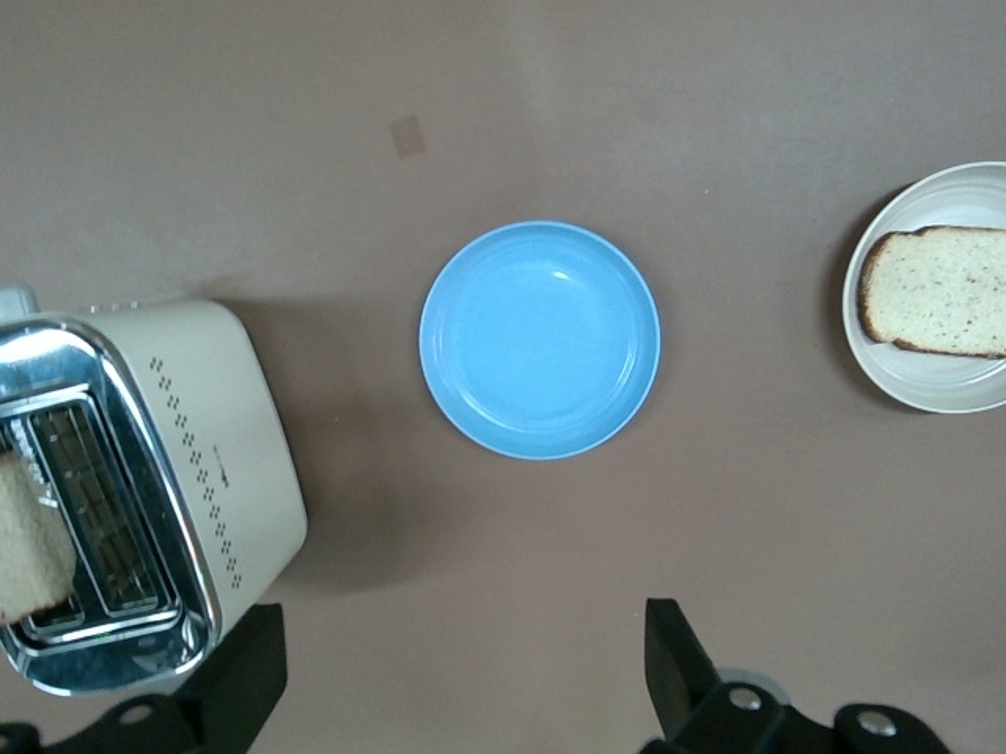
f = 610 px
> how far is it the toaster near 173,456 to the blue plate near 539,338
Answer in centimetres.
approximately 28.8 cm
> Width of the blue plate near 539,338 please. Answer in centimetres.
approximately 20.1 cm
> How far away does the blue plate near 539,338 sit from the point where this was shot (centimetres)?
approximately 51.9 cm
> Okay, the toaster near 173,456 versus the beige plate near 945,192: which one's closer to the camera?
the toaster
